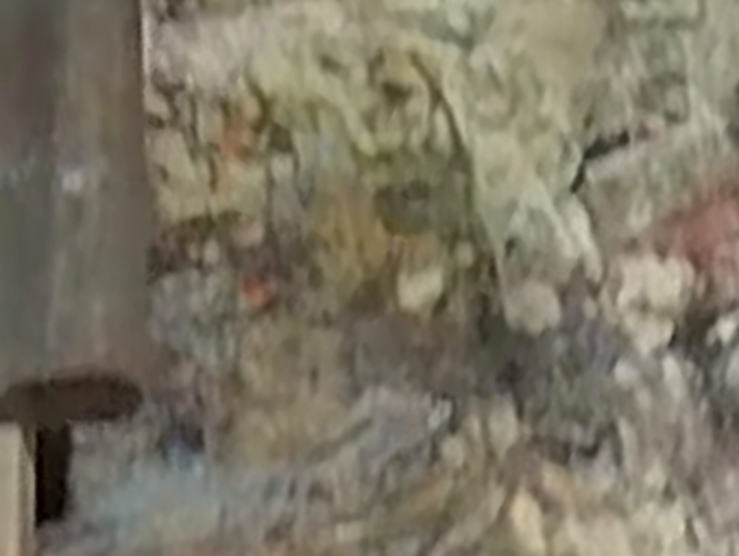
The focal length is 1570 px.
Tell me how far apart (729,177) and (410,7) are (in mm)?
150

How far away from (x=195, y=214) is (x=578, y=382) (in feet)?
0.491

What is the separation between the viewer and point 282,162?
1.918 feet

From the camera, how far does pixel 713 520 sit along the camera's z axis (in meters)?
0.498

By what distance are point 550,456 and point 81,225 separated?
6.66 inches

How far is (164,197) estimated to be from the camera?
1.877 feet

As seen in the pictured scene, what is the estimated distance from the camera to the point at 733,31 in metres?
0.651

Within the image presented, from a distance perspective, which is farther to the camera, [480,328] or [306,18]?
[306,18]

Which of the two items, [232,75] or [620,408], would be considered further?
[232,75]

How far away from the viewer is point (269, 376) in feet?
1.711

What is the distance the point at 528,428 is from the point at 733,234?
121 millimetres

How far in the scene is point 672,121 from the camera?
0.613 m

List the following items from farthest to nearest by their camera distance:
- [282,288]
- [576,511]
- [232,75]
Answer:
[232,75], [282,288], [576,511]

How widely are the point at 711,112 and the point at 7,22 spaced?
279mm

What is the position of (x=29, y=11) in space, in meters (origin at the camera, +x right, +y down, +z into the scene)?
(-0.109, -0.085, 0.498)

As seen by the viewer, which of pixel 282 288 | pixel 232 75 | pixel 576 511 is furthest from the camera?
pixel 232 75

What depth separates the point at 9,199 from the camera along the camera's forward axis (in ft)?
1.465

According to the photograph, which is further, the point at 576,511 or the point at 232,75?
the point at 232,75

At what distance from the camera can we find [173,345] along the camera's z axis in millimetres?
527

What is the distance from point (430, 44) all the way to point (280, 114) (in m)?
0.075

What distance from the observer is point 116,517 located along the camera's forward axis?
483mm

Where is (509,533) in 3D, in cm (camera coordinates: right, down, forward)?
(4.3, 7.8, 48.9)

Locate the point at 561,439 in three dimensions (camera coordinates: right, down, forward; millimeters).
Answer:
(62, 52, 513)
